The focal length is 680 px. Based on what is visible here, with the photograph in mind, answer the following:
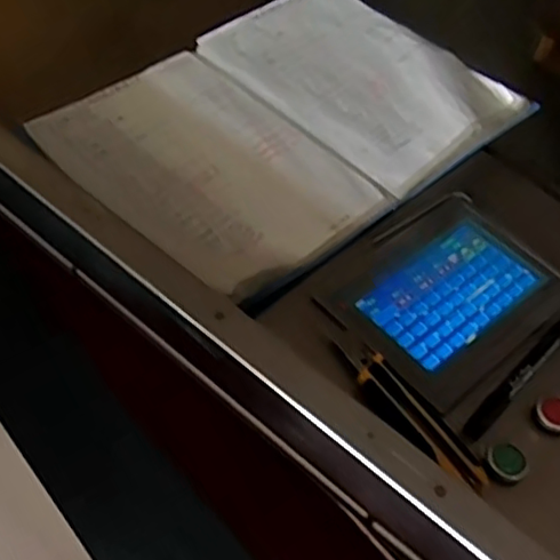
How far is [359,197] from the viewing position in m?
0.640

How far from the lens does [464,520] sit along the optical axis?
0.381m

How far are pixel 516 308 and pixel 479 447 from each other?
138 millimetres

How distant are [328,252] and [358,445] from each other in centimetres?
24.1

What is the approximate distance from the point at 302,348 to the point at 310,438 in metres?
0.126

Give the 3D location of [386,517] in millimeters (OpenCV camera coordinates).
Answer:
(67, 148, 425)

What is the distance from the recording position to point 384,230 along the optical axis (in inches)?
24.82

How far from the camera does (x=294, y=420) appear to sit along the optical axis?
1.394 ft

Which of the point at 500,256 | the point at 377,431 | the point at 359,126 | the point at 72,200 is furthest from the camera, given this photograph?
the point at 359,126

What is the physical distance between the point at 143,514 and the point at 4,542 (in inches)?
3.48

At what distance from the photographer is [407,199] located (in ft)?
2.102

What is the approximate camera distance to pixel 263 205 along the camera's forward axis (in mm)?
624

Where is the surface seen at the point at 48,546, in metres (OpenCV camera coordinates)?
(-0.148, 0.171, 0.432)

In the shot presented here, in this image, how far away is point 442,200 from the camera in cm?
65.6

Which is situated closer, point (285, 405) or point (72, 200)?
point (285, 405)

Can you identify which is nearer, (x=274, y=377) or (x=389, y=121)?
(x=274, y=377)

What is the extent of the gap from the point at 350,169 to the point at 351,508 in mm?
334

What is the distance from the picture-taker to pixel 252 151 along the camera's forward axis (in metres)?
0.660

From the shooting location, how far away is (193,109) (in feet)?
2.289

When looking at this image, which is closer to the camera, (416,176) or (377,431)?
(377,431)

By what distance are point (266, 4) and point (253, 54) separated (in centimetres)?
9.8

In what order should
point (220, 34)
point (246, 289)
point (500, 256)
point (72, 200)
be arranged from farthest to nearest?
point (220, 34) > point (500, 256) > point (246, 289) > point (72, 200)

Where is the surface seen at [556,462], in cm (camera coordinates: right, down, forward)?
(20.1, 13.3, 49.6)
